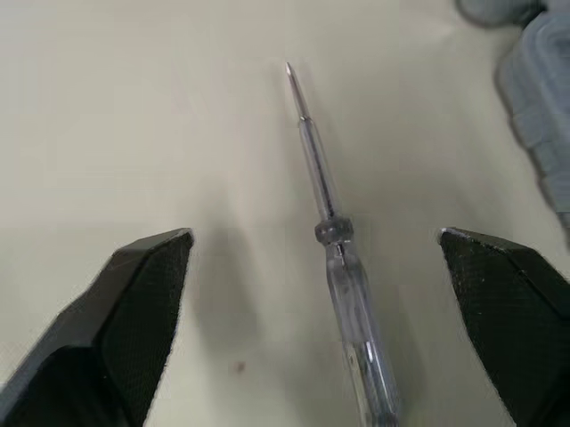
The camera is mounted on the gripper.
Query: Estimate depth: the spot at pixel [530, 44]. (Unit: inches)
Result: Measured from the camera, the spot at pixel [530, 44] is 5 in away.
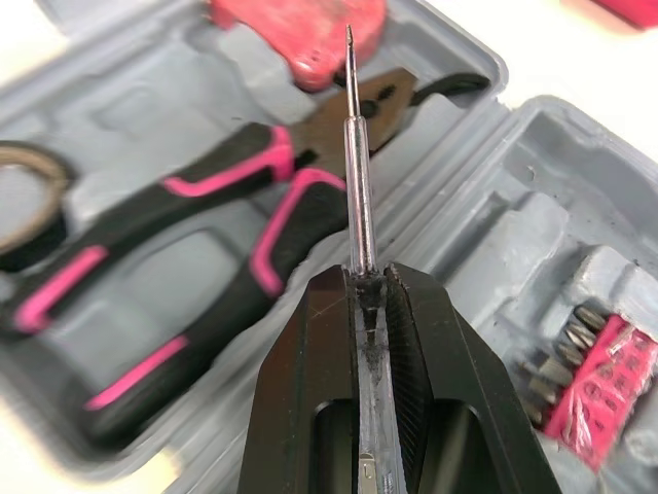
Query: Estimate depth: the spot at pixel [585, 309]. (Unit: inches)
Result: Measured from the camera, the spot at pixel [585, 309] is 5 in away.
